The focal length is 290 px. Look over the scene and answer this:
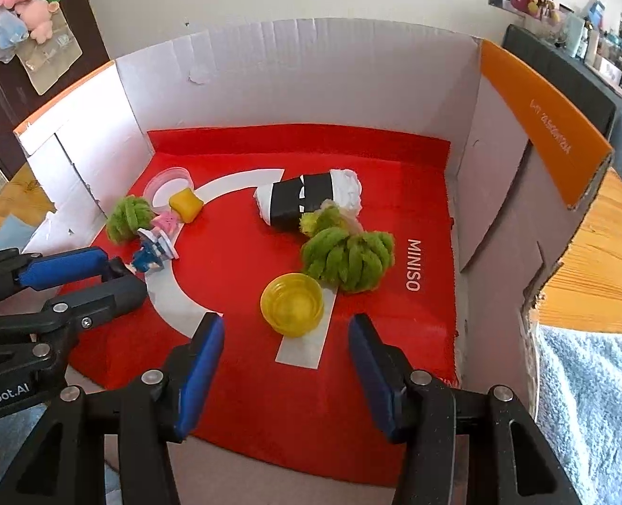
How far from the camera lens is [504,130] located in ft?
0.36

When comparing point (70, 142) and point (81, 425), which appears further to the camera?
point (70, 142)

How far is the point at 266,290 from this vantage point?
142 mm

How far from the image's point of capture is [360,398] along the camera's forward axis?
0.12m

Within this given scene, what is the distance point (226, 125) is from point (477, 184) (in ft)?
0.62

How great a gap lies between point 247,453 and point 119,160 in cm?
24.1

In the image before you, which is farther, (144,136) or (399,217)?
(144,136)

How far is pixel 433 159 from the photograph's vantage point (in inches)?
7.51

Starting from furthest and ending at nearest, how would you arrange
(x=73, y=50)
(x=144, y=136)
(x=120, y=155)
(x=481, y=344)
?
(x=73, y=50), (x=144, y=136), (x=120, y=155), (x=481, y=344)

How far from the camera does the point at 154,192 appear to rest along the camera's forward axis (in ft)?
0.66

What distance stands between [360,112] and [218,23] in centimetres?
119.3

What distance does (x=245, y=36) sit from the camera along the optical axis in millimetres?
154

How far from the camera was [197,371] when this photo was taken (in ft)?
0.26

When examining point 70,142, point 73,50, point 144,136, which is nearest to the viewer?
point 70,142

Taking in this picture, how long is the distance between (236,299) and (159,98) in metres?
0.18

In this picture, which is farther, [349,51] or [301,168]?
[301,168]

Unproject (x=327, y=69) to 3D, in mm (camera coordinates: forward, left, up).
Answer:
(164, -13, 118)

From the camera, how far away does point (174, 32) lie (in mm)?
934

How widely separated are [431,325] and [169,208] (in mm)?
176

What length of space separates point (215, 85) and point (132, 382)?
20.4 centimetres

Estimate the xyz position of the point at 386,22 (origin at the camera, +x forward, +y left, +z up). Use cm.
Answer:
(12.9, -4.9, 13.4)

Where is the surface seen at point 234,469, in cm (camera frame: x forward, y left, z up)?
(9.5, 2.9, -9.1)

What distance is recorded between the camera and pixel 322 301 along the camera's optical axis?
0.14 m
